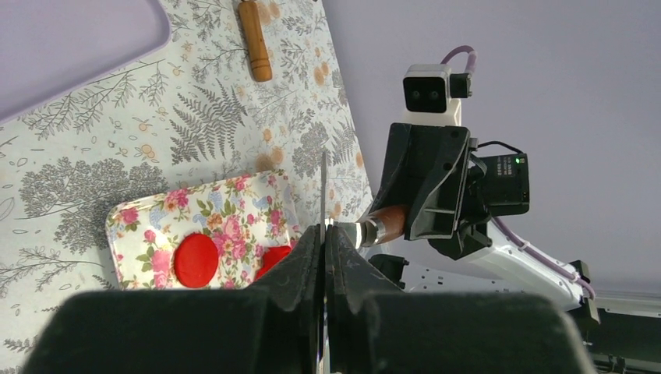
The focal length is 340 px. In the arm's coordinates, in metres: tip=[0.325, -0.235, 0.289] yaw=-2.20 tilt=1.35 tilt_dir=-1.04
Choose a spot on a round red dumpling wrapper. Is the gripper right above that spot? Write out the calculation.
Round red dumpling wrapper: at (196, 253)
Where the gripper would land: (50, 249)
Offset right in the picture ≈ 0.142 m
Offset up in the picture ≈ 0.003 m
Picture right, in the arm's axes = (cos(yaw), sin(yaw)) = (cos(-2.20), sin(-2.20)) = (-0.589, -0.808)
Picture up, in the arm's axes = (-sin(yaw), cos(yaw)) = (0.808, -0.589)
Move = offset right * picture right + offset up * picture up = 0.142 * (-0.589, -0.808) + 0.003 * (0.808, -0.589) = (-0.081, -0.117) m
Goal = tip + move = (0.325, -0.235) + (-0.081, -0.117) = (0.244, -0.352) m
Distance to move = sqrt((-0.081)^2 + (-0.117)^2) = 0.142 m
Lined up (within 0.02 m)? 0.142 >= 0.02, so no
